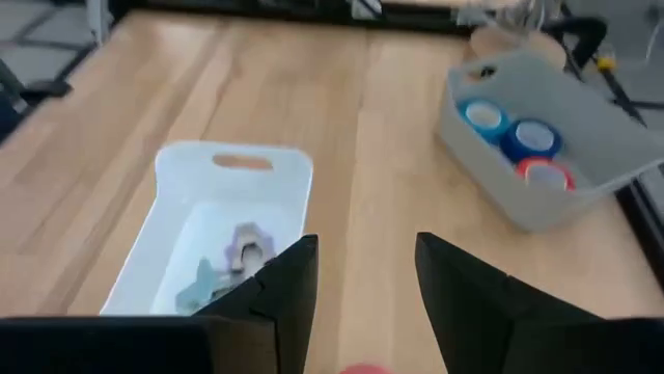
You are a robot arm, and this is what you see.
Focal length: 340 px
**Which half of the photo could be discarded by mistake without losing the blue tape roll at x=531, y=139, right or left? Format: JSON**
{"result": "left"}

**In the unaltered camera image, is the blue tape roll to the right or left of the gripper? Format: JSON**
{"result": "right"}

